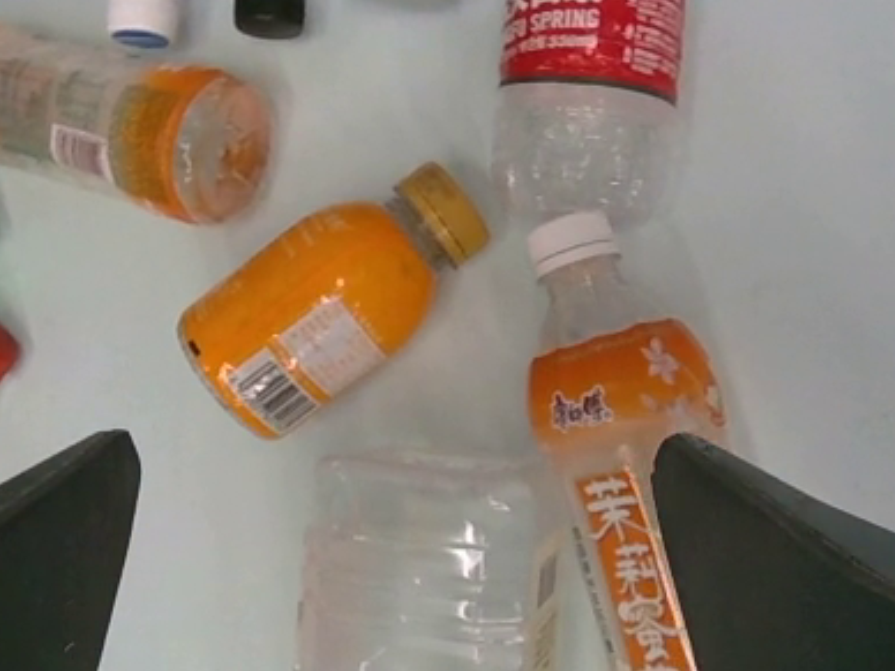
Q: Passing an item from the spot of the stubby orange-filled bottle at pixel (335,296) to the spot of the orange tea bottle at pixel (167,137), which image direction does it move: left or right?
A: left
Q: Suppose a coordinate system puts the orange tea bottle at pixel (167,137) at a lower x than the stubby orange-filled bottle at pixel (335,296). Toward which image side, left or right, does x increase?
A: right
